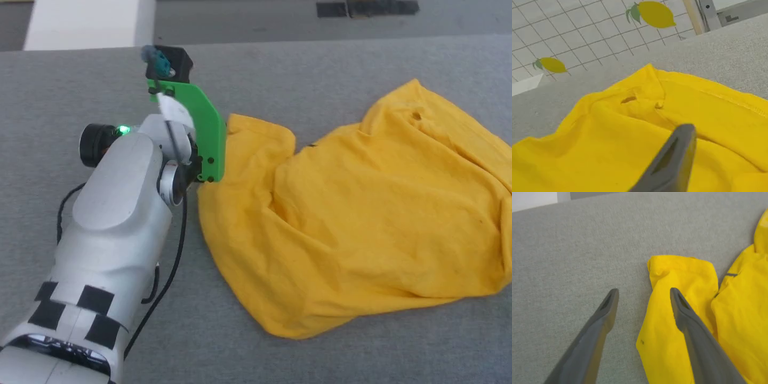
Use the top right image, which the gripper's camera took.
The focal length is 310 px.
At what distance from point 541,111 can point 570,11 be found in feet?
1.869

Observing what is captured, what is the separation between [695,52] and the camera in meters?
0.344

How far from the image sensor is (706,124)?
240 mm

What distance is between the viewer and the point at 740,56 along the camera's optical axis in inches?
11.90

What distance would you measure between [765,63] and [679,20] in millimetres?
617

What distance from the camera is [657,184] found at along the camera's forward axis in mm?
83

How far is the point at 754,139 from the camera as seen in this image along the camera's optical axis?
0.208 metres

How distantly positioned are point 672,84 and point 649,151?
7.5 cm

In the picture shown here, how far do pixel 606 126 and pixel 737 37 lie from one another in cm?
17.0

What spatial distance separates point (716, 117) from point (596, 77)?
19.1 cm

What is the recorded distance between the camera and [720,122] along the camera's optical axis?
0.235 metres

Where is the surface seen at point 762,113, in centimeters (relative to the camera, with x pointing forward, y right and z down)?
(22.1, 9.1, 1.4)

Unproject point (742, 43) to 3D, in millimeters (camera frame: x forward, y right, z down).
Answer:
(320, 108, -58)

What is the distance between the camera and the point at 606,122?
0.285 meters

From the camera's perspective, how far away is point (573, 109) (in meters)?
0.321

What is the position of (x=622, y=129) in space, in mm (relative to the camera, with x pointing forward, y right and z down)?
(273, -13, 28)

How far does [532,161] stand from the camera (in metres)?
0.285

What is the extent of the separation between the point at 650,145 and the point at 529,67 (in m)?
0.826
